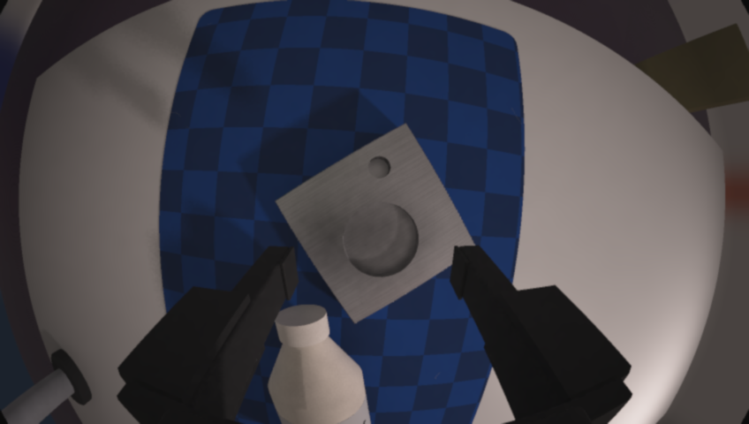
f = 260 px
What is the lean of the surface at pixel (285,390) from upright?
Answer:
roughly 49 degrees
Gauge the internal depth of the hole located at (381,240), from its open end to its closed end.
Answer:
roughly 0.007m
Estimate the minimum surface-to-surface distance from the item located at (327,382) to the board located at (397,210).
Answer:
roughly 0.010m
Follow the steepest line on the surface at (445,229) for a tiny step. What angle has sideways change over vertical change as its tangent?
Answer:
roughly 90 degrees
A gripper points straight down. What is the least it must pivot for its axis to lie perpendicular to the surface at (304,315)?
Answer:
roughly 90 degrees
